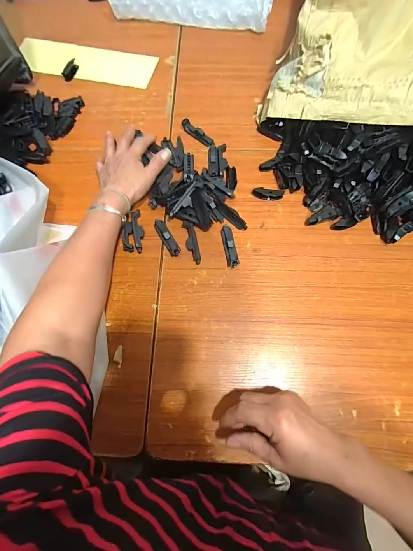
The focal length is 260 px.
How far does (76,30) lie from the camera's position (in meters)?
0.625

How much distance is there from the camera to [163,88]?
546mm

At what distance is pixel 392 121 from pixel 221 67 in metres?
0.366

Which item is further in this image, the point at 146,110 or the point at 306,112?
the point at 146,110

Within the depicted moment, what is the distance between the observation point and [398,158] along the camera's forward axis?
411 mm

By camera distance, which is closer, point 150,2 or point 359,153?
point 359,153

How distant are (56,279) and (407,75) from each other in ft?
1.816

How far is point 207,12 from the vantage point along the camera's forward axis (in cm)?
57.3

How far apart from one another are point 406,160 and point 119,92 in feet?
1.812

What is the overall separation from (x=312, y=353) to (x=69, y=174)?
0.517 m

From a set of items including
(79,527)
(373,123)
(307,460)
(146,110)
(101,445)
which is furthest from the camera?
(146,110)

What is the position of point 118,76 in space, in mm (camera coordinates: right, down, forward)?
(-190, -426, 565)

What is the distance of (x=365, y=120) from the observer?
16.18 inches

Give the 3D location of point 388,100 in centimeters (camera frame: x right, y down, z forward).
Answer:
(26.9, -25.9, 38.9)

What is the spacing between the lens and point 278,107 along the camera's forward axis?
45.5 centimetres

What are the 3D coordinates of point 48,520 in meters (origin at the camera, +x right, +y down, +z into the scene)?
(-0.097, 0.150, 0.161)

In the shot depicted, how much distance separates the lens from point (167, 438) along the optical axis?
0.349 metres

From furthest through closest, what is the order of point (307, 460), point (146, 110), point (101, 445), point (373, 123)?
point (146, 110)
point (373, 123)
point (101, 445)
point (307, 460)

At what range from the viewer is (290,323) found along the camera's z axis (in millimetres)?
393

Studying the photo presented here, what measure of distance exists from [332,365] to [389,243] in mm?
222

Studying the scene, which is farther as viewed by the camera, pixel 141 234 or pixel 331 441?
pixel 141 234

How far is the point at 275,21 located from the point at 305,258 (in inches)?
21.66

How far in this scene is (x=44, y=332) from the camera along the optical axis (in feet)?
0.876
